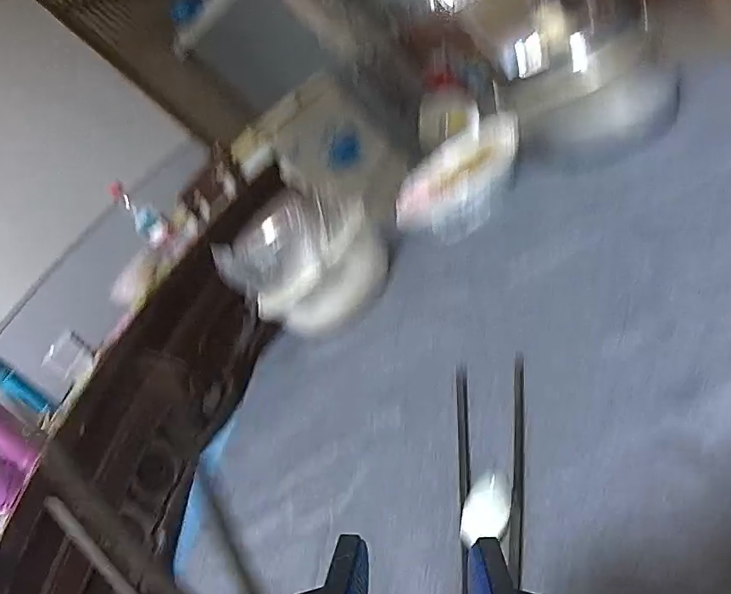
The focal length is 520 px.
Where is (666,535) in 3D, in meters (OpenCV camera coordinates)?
(0.137, 0.103, 0.190)

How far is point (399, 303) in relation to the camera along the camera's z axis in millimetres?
571

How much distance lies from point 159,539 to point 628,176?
0.664 metres

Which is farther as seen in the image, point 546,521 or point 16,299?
point 16,299

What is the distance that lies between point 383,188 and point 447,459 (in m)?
2.217

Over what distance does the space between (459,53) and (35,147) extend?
136.37 inches

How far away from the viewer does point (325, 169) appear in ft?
6.975

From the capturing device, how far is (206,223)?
0.893 meters

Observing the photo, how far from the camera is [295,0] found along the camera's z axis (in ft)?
9.365

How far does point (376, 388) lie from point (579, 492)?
0.257 metres

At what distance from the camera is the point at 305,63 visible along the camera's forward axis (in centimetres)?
289.7

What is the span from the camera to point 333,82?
8.874 feet

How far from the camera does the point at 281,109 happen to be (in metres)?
2.108

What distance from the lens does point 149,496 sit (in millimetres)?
588

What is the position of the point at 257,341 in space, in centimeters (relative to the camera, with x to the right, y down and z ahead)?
(-17.9, 7.0, 85.3)

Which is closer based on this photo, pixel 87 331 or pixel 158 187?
pixel 87 331

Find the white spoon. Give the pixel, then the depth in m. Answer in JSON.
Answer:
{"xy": [486, 507], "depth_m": 0.274}

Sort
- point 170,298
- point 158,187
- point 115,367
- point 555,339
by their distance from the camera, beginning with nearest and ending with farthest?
point 555,339 → point 115,367 → point 170,298 → point 158,187
